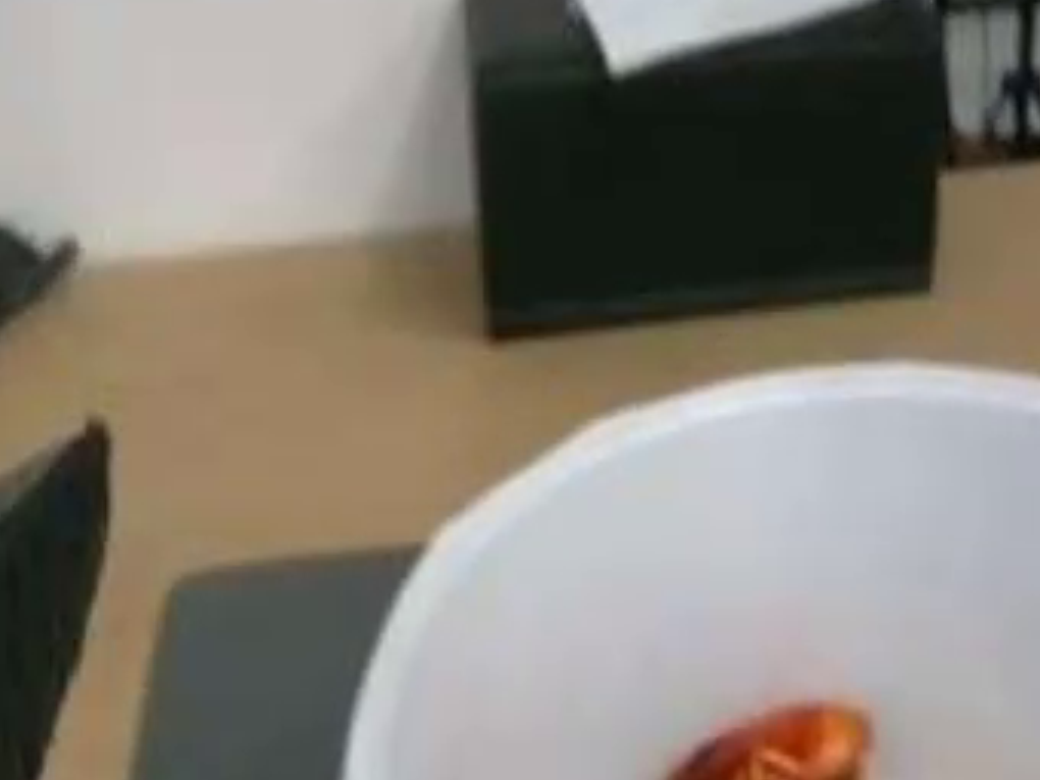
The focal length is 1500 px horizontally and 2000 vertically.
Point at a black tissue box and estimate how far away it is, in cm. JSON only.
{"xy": [763, 169], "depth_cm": 61.6}
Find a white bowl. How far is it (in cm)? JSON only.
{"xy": [995, 558], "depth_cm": 37.1}
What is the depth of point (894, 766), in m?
0.384
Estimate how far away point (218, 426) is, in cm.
60.6
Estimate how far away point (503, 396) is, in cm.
60.8
